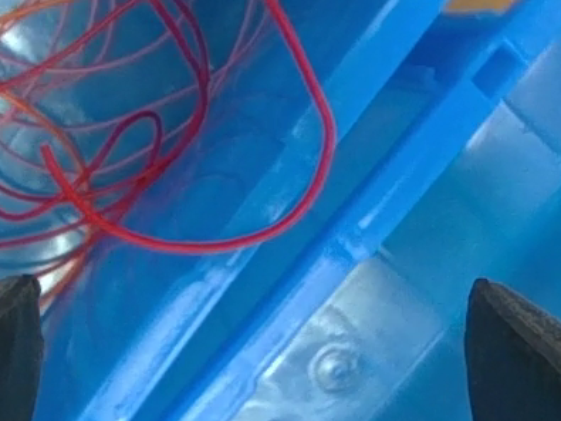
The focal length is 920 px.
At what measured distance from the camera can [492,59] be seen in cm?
21.2

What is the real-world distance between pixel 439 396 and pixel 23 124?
0.180m

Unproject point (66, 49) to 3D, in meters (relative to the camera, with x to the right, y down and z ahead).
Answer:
(-0.068, -0.051, 0.290)

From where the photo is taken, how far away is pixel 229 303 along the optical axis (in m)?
0.209

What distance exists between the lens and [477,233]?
0.338 meters

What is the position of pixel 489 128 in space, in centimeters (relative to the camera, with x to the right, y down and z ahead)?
(7.4, -2.9, 32.9)

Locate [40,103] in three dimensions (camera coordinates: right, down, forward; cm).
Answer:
(-7.7, -3.4, 29.3)

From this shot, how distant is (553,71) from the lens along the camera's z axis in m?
0.260

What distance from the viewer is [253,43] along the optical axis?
297 millimetres

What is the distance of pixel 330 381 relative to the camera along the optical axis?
33.9 centimetres

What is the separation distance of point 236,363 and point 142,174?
10.9cm

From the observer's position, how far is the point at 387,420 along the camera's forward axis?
0.346 meters

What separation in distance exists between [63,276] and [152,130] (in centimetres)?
5.8

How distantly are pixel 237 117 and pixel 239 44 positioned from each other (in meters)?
0.053

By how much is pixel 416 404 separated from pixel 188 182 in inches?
5.65

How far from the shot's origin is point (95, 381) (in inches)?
8.21

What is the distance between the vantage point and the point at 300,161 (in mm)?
202

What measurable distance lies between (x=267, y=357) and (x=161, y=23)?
0.426 feet
